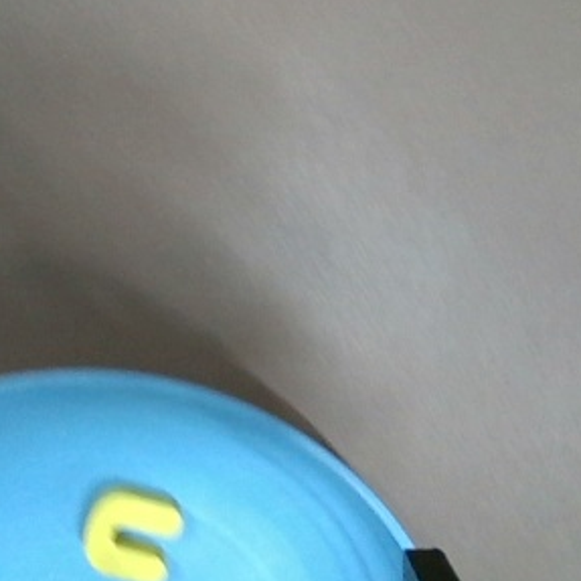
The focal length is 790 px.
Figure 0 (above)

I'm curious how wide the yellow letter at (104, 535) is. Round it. ~1 in
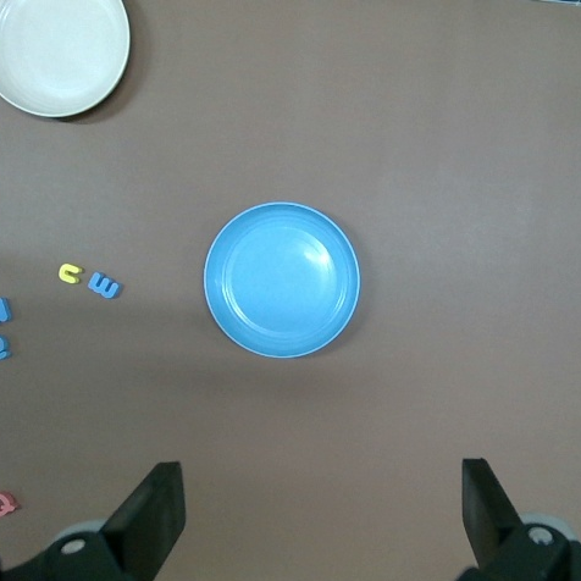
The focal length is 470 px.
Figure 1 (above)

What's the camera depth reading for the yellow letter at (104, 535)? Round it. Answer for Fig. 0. ~8 in
